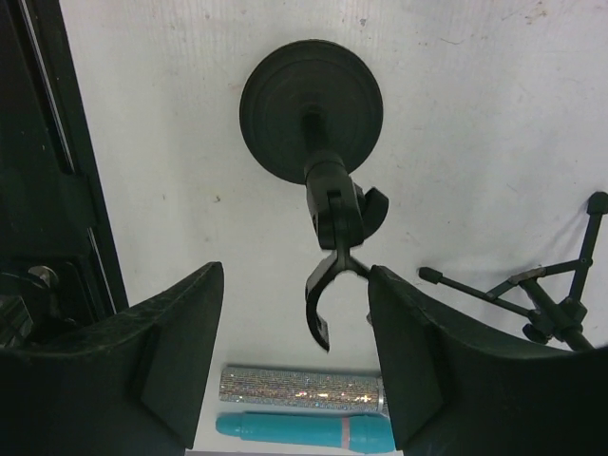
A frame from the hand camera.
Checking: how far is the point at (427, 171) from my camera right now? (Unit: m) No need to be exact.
Measured from the camera, the point at (427, 171) is 0.33 m away.
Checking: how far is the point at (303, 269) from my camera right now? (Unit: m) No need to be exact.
Measured from the camera, the point at (303, 269) is 0.39 m away.
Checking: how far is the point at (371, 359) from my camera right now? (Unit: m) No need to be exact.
Measured from the camera, the point at (371, 359) is 0.45 m away.
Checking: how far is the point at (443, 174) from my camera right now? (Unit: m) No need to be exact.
Measured from the camera, the point at (443, 174) is 0.34 m away.
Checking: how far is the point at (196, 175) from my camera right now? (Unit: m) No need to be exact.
Measured from the camera, the point at (196, 175) is 0.34 m away.
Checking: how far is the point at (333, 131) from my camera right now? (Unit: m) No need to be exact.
Measured from the camera, the point at (333, 131) is 0.30 m away.
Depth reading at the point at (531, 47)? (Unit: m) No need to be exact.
The depth of the point at (531, 47) is 0.28 m.
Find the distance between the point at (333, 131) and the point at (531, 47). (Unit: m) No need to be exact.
The distance of the point at (333, 131) from the point at (531, 47) is about 0.16 m.
